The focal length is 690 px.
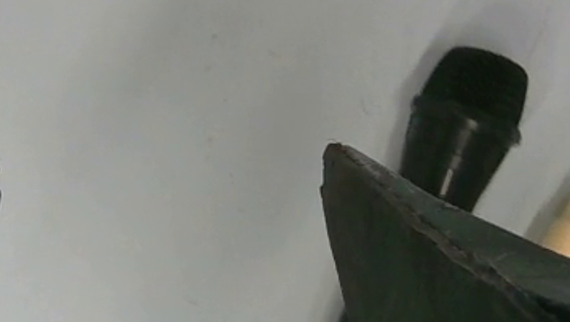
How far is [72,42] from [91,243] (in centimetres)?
11.7

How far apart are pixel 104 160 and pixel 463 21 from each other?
8.09 inches

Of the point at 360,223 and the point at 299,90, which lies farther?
the point at 299,90

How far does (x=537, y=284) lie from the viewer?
0.084m

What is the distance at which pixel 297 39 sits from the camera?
1.234 ft

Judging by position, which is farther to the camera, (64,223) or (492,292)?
(64,223)

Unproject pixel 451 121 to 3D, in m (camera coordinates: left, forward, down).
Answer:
(-0.072, 0.323, -0.018)

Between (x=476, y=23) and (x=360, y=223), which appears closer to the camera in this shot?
(x=360, y=223)

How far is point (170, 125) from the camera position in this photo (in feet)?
1.234

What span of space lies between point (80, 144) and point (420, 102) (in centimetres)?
18.4

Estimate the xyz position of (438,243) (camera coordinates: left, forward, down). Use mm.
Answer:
(-20, 98, 11)

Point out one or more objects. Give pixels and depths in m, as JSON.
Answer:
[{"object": "black stick microphone", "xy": [465, 115], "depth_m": 0.321}]

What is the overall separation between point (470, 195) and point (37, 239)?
8.89 inches

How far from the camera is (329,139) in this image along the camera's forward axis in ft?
1.211

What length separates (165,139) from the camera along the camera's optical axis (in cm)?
37.5

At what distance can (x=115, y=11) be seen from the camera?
1.264ft

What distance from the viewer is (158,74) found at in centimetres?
38.0

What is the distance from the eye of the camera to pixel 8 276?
373 millimetres
